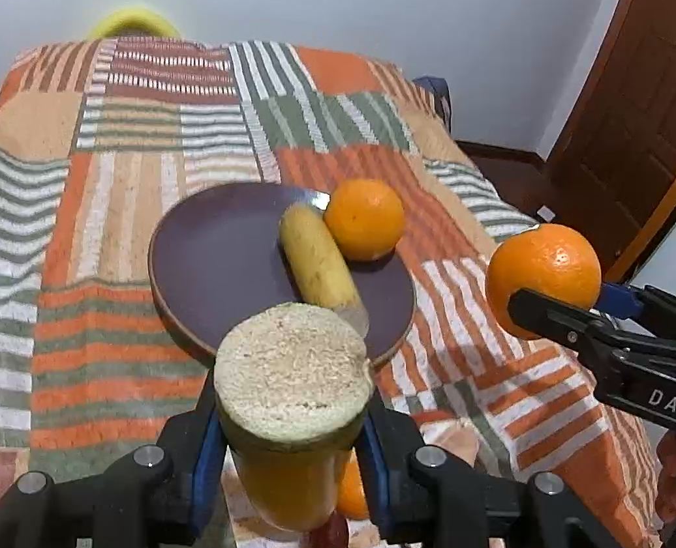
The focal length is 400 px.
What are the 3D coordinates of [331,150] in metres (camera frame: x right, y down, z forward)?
(-0.006, -0.139, 0.440)

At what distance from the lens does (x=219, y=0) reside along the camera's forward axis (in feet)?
3.320

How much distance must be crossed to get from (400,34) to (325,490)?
1571 mm

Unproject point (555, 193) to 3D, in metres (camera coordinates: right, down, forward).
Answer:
(1.209, -0.438, 1.953)

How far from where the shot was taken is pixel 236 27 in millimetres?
1103

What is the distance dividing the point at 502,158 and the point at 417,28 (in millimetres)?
969

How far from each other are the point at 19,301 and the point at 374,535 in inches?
10.31

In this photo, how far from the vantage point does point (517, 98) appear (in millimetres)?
1744

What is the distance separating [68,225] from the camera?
259 millimetres

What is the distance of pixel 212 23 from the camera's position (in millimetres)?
1063

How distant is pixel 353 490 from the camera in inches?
7.16

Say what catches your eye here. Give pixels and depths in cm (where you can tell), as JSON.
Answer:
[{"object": "wooden door", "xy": [670, 87]}, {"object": "dark purple plate", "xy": [220, 263], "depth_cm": 27.6}, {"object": "small dark red fruit", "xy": [331, 537], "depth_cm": 16.5}, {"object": "orange", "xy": [367, 219], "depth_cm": 29.7}]

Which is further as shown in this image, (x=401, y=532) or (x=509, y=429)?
(x=509, y=429)

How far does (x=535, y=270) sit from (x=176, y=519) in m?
0.175

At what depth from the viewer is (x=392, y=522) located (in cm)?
6.5

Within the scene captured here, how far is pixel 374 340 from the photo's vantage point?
26.2 cm

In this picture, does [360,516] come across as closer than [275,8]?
Yes

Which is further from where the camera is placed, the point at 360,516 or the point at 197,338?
the point at 197,338
